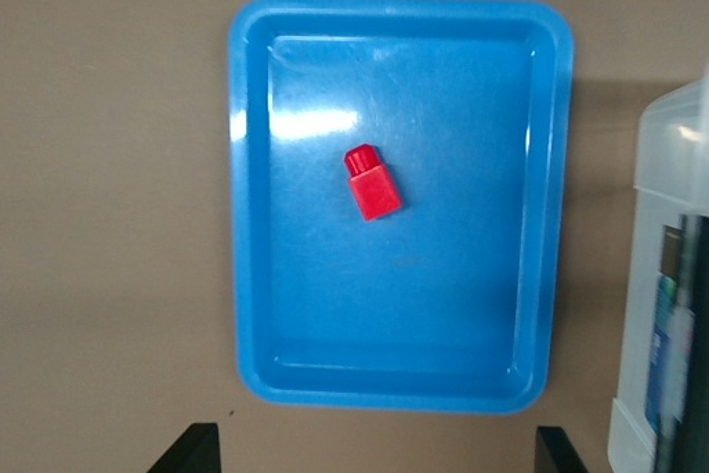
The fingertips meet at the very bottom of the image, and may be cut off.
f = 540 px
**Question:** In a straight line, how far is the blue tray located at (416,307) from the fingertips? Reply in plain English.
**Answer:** About 30.7 centimetres from the blue tray.

